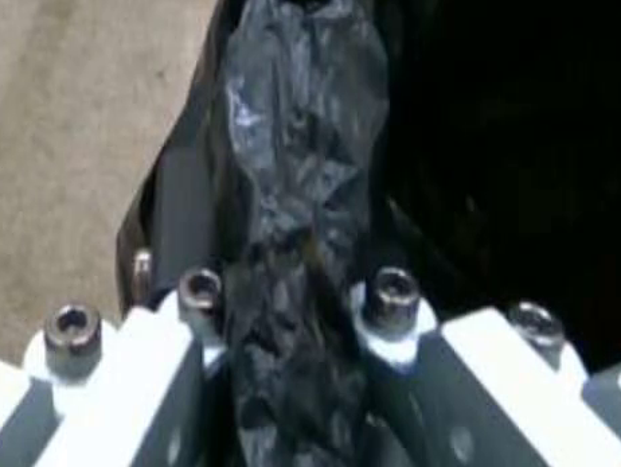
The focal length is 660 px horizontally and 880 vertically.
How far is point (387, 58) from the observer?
0.120 metres

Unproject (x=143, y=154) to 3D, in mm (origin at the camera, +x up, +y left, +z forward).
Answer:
(63, 179, 688)

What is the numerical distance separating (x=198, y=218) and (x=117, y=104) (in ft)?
2.133

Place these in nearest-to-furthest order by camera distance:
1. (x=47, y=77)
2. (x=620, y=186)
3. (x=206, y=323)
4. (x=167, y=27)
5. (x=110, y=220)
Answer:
(x=206, y=323) → (x=620, y=186) → (x=110, y=220) → (x=47, y=77) → (x=167, y=27)

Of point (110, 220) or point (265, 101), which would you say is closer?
point (265, 101)

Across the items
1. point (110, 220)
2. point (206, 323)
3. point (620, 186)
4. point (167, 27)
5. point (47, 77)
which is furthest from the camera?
point (167, 27)

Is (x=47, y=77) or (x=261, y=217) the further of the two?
(x=47, y=77)

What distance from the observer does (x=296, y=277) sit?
101 millimetres

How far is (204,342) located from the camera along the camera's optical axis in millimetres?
98

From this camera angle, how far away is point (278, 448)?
95 millimetres

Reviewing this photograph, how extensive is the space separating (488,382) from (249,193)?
0.137 ft

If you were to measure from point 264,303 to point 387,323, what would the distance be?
1.8 cm

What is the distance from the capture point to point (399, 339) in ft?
0.332

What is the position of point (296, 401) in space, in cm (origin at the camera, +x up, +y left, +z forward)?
(-1.8, 0.2, 9.7)

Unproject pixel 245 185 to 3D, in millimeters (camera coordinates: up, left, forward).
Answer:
(6, 11, 107)

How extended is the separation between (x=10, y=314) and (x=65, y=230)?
3.47 inches

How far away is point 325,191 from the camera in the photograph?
107mm

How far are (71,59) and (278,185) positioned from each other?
710 mm

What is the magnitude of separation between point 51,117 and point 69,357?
647mm

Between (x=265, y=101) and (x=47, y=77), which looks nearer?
(x=265, y=101)

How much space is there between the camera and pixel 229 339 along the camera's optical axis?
0.100 metres

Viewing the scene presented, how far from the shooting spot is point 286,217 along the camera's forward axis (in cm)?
10.5

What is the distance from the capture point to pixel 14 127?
65.5cm
